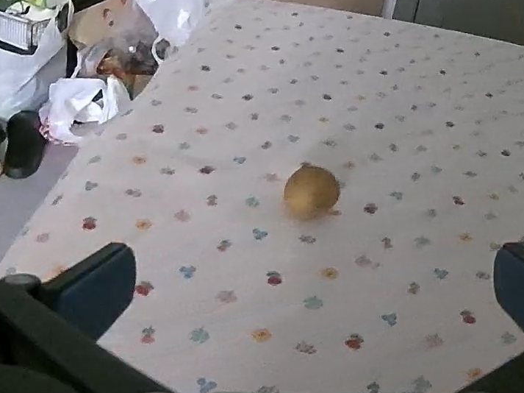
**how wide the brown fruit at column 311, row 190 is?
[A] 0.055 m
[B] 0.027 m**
B

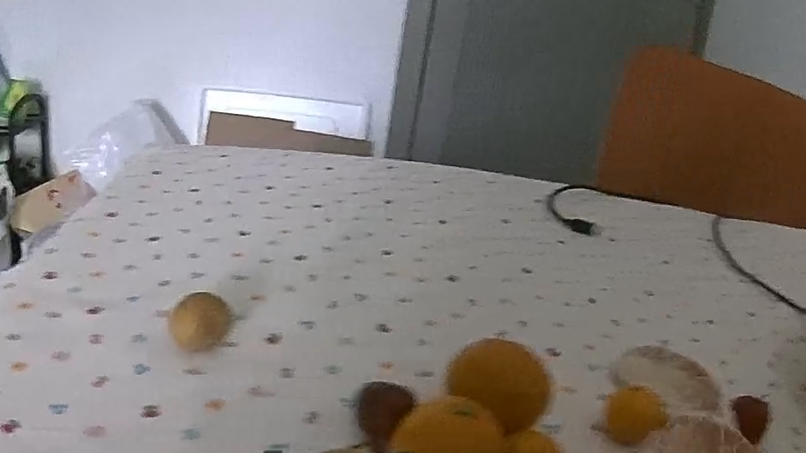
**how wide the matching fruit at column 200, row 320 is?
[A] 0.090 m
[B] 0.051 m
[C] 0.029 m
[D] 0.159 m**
C

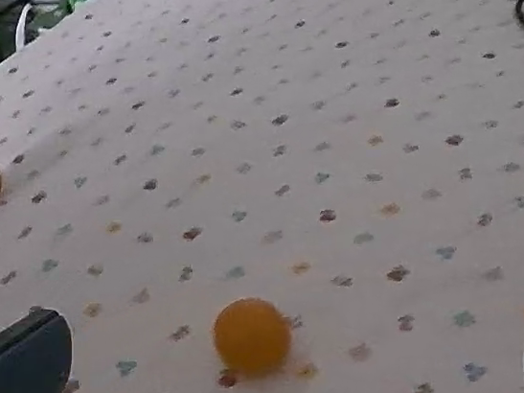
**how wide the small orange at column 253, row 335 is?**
0.026 m.

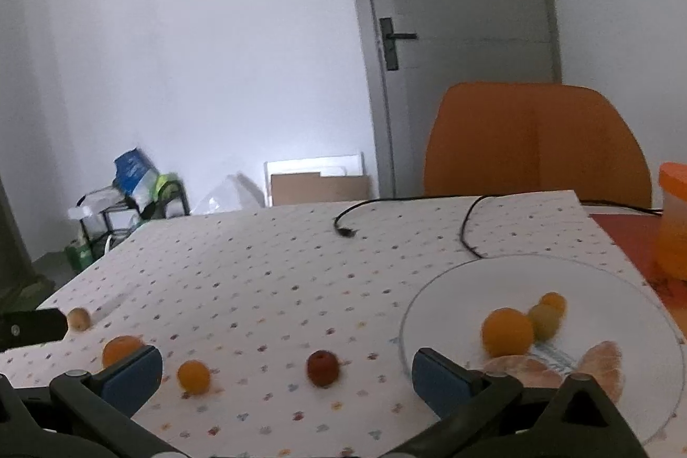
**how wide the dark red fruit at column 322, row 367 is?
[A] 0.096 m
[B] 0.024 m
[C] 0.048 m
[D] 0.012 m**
B

